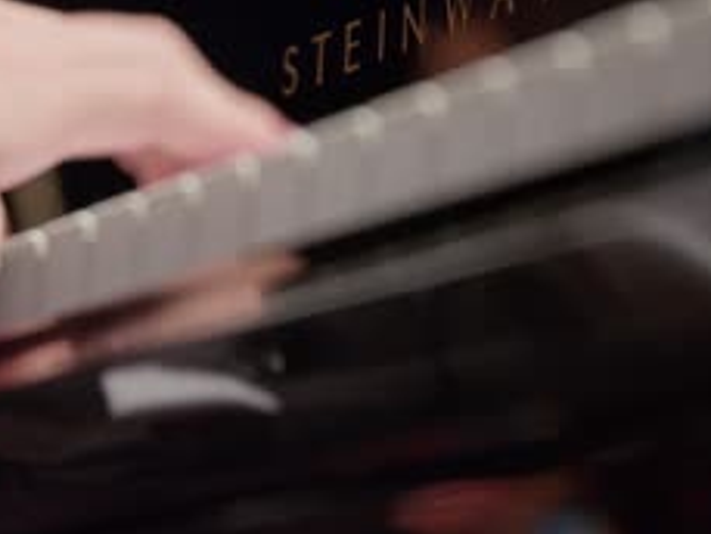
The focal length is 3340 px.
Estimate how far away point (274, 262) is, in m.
0.59
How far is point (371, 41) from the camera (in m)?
0.74
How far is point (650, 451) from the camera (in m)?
0.56
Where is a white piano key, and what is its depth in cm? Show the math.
Position in the image: (290, 194)
Opposite edges: (277, 246), (302, 131)
Span in pixels = sqrt((302 - 277)**2 + (246 - 131)**2) = 118 px
Real span ~ 2.1 cm
Depth = focal length * real span / span in pixels = 3340 * 2.1 / 118 = 59.4 cm
